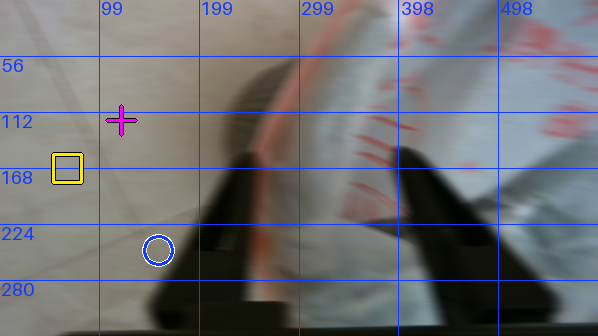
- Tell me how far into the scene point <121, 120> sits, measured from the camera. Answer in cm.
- ~32.2 cm
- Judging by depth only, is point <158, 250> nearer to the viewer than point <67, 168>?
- No
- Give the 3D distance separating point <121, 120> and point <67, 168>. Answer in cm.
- ~7.2 cm
